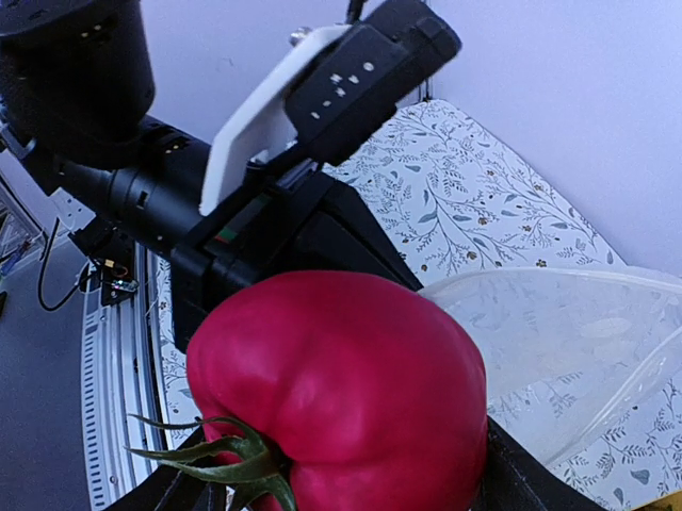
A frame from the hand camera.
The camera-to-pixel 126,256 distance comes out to 578 millimeters.
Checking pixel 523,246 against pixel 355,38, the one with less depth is pixel 355,38.
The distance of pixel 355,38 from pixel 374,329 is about 67 millimeters.
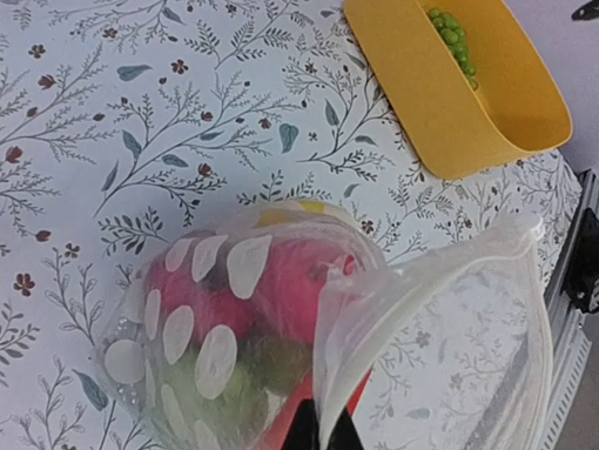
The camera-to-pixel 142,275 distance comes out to 284 millimeters.
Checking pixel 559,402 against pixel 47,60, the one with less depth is pixel 47,60.
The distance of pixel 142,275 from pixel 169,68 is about 193 millimeters.
